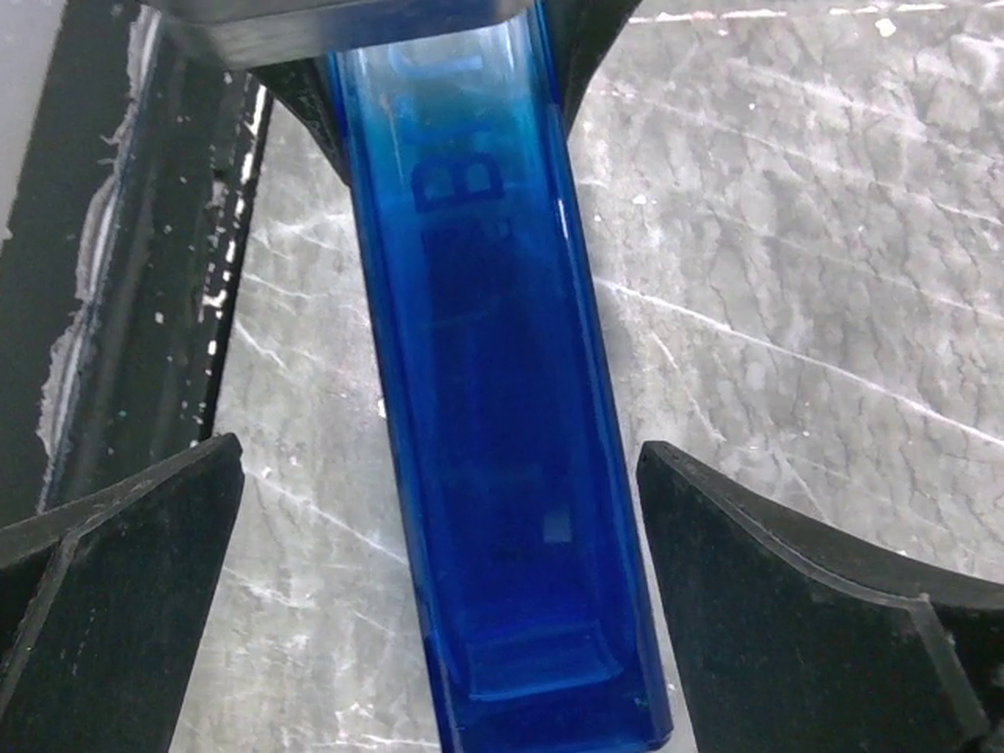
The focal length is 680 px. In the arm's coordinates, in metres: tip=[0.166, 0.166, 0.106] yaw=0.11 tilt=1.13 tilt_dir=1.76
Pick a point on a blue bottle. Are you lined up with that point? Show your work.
Blue bottle: at (548, 683)
Where the gripper would land if lowered vertically: (450, 467)
Gap right in the image ~ 0.022 m
Gap up in the image ~ -0.049 m
Image right, in the arm's axes = (cos(yaw), sin(yaw)) = (cos(0.11), sin(0.11)) = (0.994, 0.110)
Image up, in the arm's axes = (-sin(yaw), cos(yaw)) = (-0.110, 0.994)
Move = gap right * image right + gap up * image up = 0.022 * (0.994, 0.110) + (-0.049) * (-0.110, 0.994) = (0.027, -0.046) m
Goal = tip + move = (0.166, 0.166) + (0.027, -0.046) = (0.193, 0.120) m
Distance to move = sqrt(0.027**2 + (-0.046)**2) = 0.053 m
Lined up (within 0.02 m)? 0.053 >= 0.02, so no
